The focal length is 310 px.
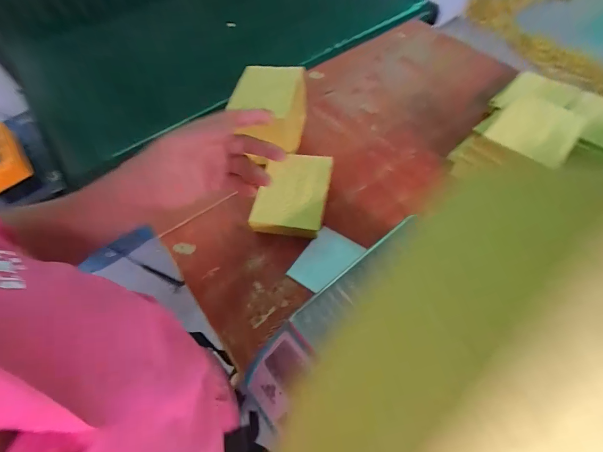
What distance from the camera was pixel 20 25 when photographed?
1.07 m

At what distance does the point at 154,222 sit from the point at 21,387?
0.45 meters

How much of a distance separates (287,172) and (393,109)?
1.118 feet

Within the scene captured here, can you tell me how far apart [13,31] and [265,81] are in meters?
1.12

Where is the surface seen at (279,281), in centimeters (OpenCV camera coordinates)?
(-3.7, 8.9, 49.8)

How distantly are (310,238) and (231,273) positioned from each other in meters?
0.14

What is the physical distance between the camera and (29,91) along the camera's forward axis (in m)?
1.23

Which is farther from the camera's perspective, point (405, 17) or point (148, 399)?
point (405, 17)

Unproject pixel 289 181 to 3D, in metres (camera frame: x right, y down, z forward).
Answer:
(-0.023, -0.080, 0.562)

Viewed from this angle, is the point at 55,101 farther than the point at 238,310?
Yes

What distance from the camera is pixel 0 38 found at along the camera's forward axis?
108.0 centimetres

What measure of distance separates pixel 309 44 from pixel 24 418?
131.1cm

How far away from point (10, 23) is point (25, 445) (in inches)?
57.68

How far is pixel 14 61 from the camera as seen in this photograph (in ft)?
3.79

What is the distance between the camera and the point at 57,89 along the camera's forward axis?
127.5cm

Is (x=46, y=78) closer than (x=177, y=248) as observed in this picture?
No

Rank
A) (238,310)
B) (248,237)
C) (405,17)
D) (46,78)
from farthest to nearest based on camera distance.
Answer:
(46,78) → (405,17) → (248,237) → (238,310)

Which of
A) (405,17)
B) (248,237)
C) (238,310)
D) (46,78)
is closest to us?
(238,310)

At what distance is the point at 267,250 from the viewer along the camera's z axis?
0.53m

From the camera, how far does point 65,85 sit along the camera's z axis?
1300mm

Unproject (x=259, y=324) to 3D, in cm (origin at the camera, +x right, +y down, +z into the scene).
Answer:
(-6.4, 14.8, 46.7)

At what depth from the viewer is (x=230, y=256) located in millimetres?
520

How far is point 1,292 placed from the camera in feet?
0.64
